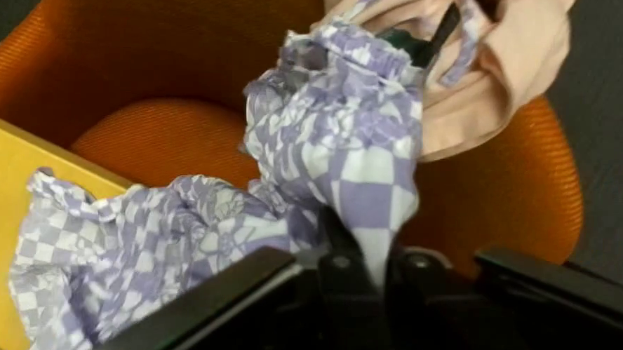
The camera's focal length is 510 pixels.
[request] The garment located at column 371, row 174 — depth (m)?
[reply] 0.15
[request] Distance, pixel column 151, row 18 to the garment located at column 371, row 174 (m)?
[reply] 0.41
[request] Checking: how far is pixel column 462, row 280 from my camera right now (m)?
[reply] 0.13
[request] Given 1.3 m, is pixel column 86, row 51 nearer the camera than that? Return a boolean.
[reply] true
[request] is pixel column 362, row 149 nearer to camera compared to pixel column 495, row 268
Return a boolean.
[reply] false
